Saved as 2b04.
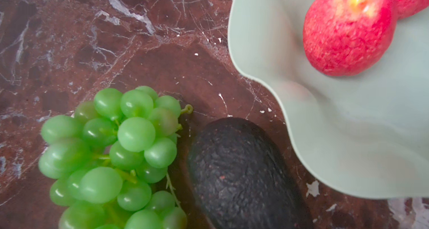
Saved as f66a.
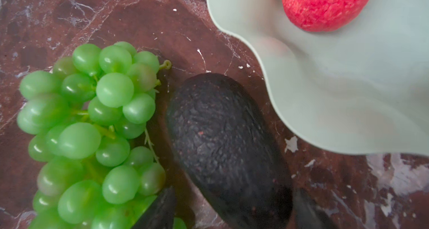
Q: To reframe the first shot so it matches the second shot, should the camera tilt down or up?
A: Down
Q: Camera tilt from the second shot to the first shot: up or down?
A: Up
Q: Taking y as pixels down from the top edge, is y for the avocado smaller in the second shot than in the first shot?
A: Yes
